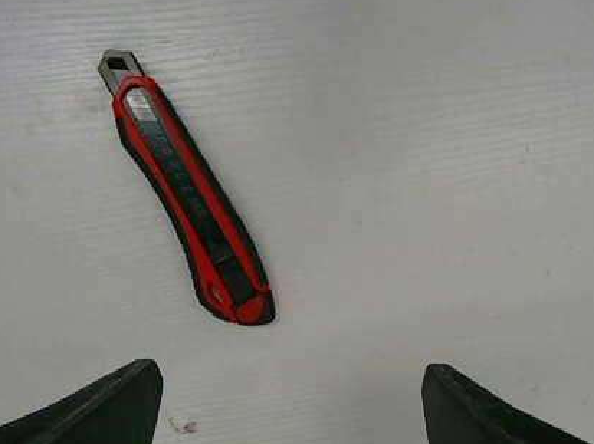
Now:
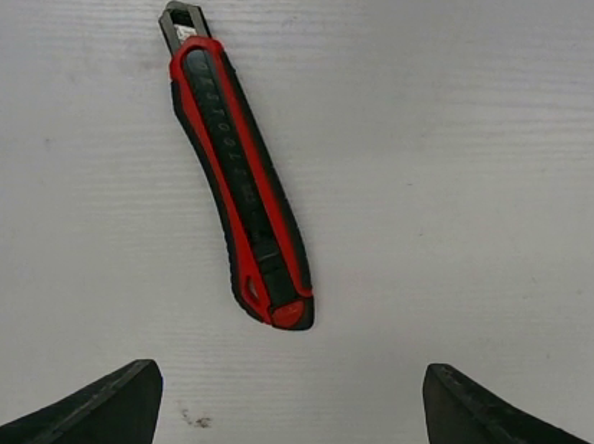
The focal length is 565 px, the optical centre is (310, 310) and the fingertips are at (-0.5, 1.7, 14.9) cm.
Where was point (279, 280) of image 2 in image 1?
[237, 279]
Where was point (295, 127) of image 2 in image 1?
[231, 143]
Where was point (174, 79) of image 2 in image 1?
[118, 116]
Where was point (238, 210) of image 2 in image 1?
[190, 221]
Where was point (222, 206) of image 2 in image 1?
[175, 219]
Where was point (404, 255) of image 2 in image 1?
[348, 243]
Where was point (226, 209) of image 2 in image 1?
[179, 221]
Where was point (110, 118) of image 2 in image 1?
[66, 160]
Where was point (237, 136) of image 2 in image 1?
[181, 157]
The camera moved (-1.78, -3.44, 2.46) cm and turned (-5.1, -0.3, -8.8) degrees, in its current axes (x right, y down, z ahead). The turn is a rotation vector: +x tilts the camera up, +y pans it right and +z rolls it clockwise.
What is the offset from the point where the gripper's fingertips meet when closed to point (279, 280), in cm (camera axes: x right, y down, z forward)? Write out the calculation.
Match in image 1: (237, 279)
Lens distortion: small
Without the rotation = (237, 279) rotated by (5.1, 0.3, 8.8) degrees = (249, 218)
Shift in y = 218 - 280 = -62 px
Pixels from centre = 218 - 310 = -92 px
Depth = (focal length * move down - pixels from centre * move ahead) / shift = (565 * (-3.44) - (-92) * 2.46) / (-62) = (-1943.6 - (-226.32)) / (-62) = -1717.28 / (-62) = 27.7 cm
Right of the camera = (x - centre x) * depth / focal length = (279 - 310) * 27.7 / 565 = -1.5 cm
Down from the camera = (y - centre y) * depth / focal length = (280 - 310) * 27.7 / 565 = -1.5 cm
Offset = (right, down, depth) - fingertips = (-1.5, -1.5, 27.7) - (-0.5, 1.7, 14.9) = (-1.0, -3.2, 12.8) cm
Between the fingers? no
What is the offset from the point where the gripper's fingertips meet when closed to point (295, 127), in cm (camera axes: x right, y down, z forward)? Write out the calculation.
Match in image 1: (231, 143)
Lens distortion: small
Without the rotation = (231, 143) rotated by (5.1, 0.3, 8.8) degrees = (263, 77)
Shift in y = 77 - 127 = -50 px
Pixels from centre = 77 - 310 = -233 px
Depth = (focal length * move down - pixels from centre * move ahead) / shift = (565 * (-3.44) - (-233) * 2.46) / (-50) = (-1943.6 - (-573.18)) / (-50) = -1370.42 / (-50) = 27.4 cm
Right of the camera = (x - centre x) * depth / focal length = (295 - 310) * 27.4 / 565 = -0.7 cm
Down from the camera = (y - centre y) * depth / focal length = (127 - 310) * 27.4 / 565 = -8.9 cm
Offset = (right, down, depth) - fingertips = (-0.7, -8.9, 27.4) - (-0.5, 1.7, 14.9) = (-0.2, -10.6, 12.5) cm
Between the fingers? no
